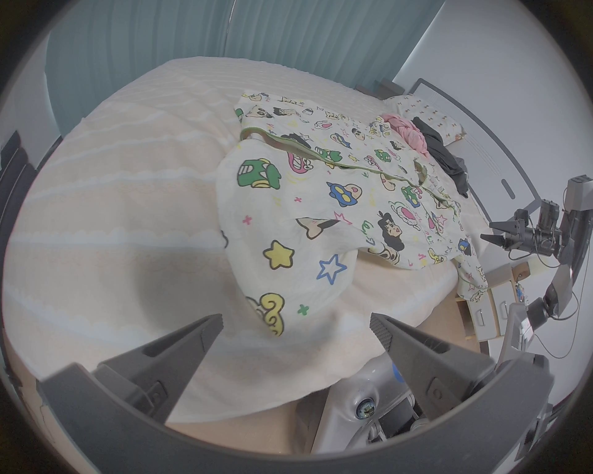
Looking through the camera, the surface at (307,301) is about 4.4 in away.
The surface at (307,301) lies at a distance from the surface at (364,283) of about 2.6 in.
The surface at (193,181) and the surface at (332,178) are 6.4 in apart.
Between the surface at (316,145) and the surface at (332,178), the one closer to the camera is the surface at (332,178).
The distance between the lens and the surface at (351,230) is 4.9 in.
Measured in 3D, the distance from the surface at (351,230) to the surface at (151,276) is 6.1 in.
